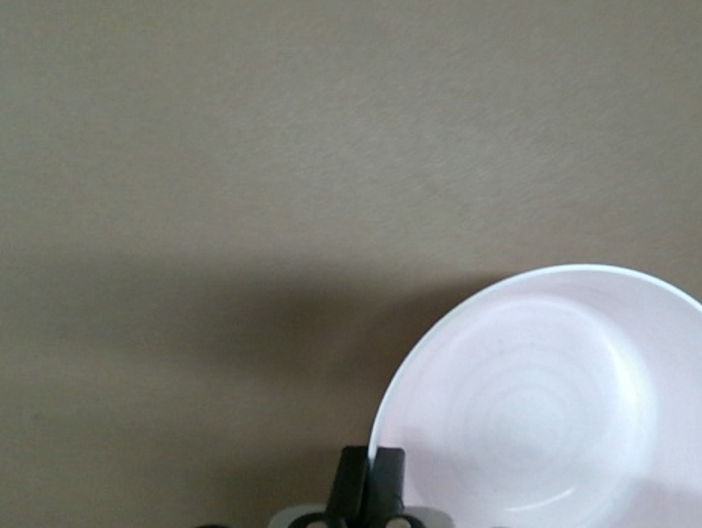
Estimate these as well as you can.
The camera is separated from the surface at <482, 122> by 197 millimetres.
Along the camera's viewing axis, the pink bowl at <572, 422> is 199 millimetres out.
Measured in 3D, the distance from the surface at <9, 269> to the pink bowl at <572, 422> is 200 millimetres.
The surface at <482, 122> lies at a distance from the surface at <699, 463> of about 131 millimetres.
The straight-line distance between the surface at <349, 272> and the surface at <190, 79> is 84 millimetres.
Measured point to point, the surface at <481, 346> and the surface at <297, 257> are 69 millimetres apart.
